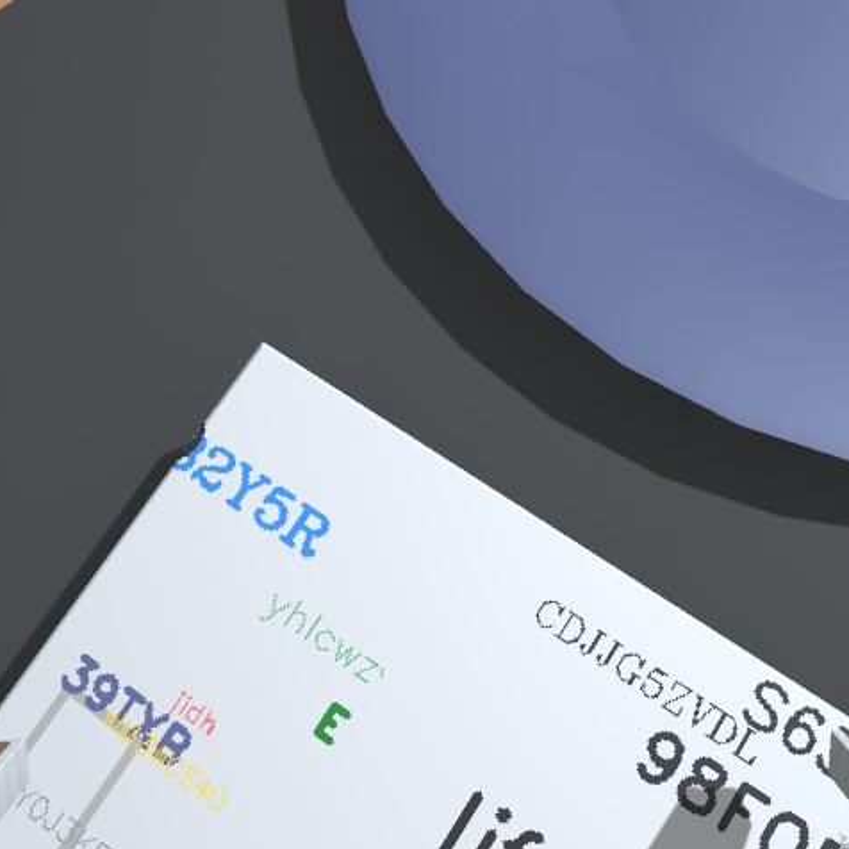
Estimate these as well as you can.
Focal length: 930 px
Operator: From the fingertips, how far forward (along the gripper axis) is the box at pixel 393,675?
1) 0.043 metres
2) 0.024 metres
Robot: 2
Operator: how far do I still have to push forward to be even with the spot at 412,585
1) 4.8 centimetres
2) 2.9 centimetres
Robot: 2
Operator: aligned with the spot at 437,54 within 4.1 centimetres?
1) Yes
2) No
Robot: 2
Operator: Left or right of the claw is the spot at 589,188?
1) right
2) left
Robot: 1
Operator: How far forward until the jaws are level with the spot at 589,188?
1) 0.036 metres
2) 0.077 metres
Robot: 2
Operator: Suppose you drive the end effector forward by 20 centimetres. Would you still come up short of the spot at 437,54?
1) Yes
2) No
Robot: 2
